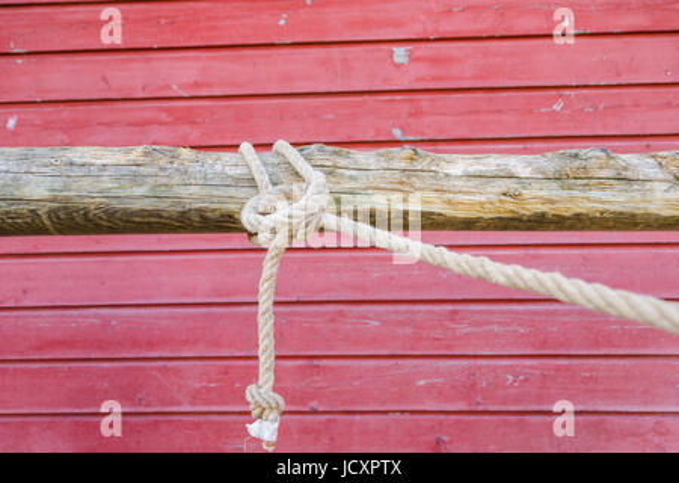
Seen from the camera, the rope knot at pixel x=285, y=203 lies at a depth of 713 mm.
Looking through the camera, the surface at x=95, y=222 is about 773 mm away.
In the real scene, the surface at x=412, y=206 and the surface at x=107, y=187 are separated by 402 mm, point to point.
In this image, the depth of the surface at x=412, y=206 is roughly 769 mm.
By my estimate, the surface at x=107, y=187 is 765 mm from the camera.
